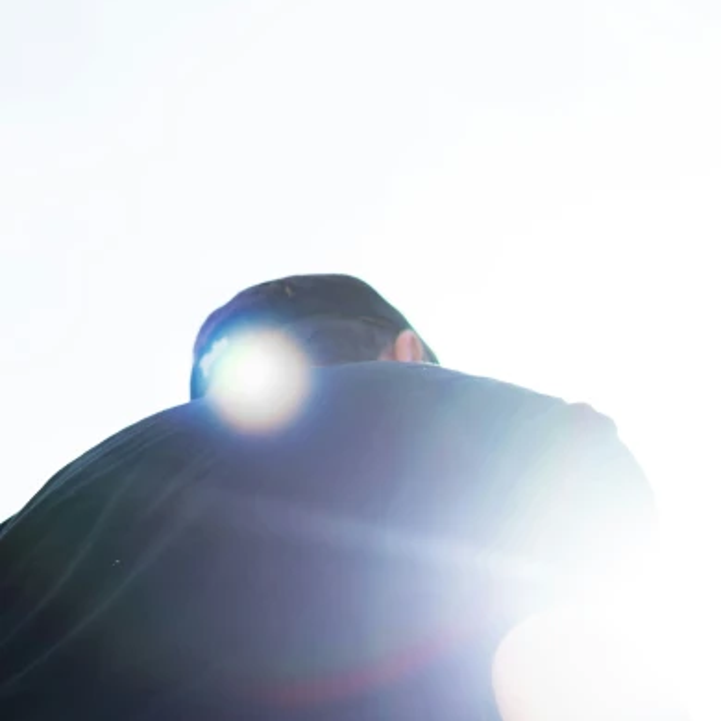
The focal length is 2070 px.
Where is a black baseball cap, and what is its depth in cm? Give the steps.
Position in the image: (298, 307)
Edge pixels: (202, 326), (387, 300)
Span in pixels = √((387 − 202)² + (326 − 300)²) = 187 px
True span ≈ 16.0 cm
Distance from the camera = focal length × true span ÷ span in pixels = 2070 × 16.0 ÷ 187 = 177.1 cm
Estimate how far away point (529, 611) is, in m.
1.259
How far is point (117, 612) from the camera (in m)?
1.258
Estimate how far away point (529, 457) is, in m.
1.306
